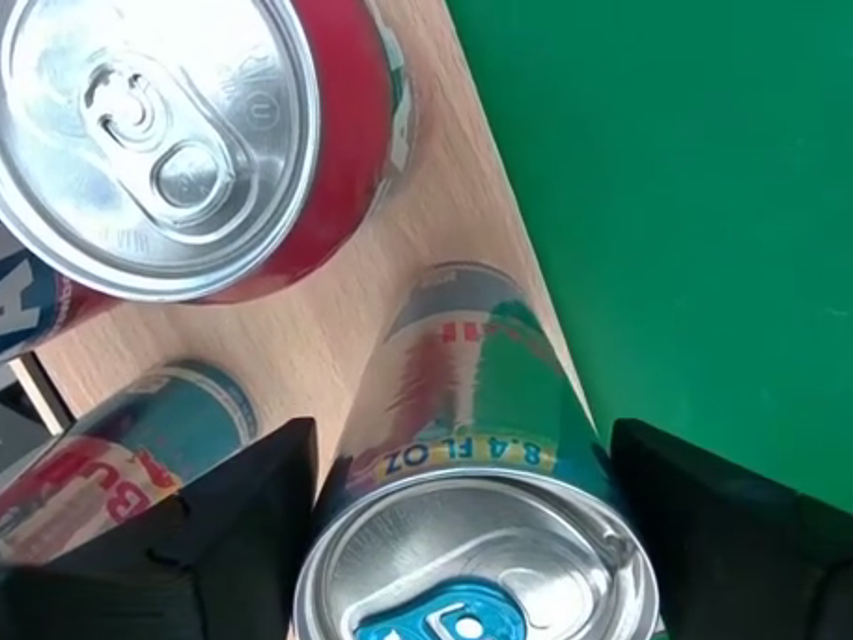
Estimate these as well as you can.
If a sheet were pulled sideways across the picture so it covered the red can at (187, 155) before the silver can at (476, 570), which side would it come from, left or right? left
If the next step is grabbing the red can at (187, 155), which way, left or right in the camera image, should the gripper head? left
